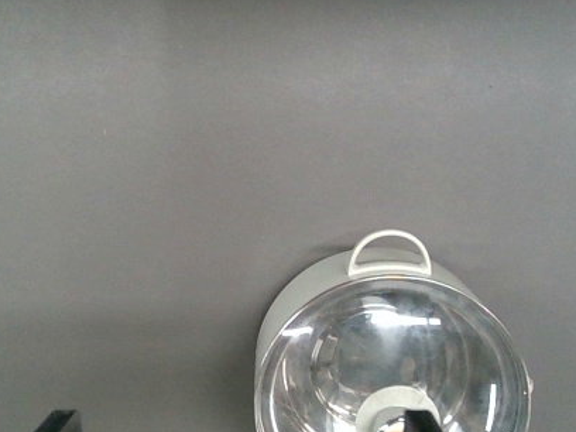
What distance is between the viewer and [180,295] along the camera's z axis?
1.951 ft

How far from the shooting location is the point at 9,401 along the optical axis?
1.985 ft

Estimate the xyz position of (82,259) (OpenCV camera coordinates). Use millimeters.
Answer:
(-225, 47, 589)

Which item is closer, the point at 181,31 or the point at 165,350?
the point at 181,31

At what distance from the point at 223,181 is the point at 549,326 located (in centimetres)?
39.0

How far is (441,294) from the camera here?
1.563ft

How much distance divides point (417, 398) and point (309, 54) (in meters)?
0.35

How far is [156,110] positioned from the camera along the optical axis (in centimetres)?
57.3

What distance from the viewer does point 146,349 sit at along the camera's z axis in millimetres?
601

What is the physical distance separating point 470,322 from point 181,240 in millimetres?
303

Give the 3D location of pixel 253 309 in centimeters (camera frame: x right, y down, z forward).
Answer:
(-3.9, 10.3, 59.7)

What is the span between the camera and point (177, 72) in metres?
0.57

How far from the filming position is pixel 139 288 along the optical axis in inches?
23.35

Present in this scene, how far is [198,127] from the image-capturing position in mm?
575

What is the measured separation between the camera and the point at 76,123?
22.56 inches

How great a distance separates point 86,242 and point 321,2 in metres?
0.35

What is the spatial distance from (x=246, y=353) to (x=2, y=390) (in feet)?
0.93

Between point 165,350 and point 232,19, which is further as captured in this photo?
point 165,350

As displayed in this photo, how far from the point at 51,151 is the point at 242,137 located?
0.20m

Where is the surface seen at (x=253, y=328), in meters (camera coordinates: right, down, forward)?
(-0.039, 0.124, 0.599)
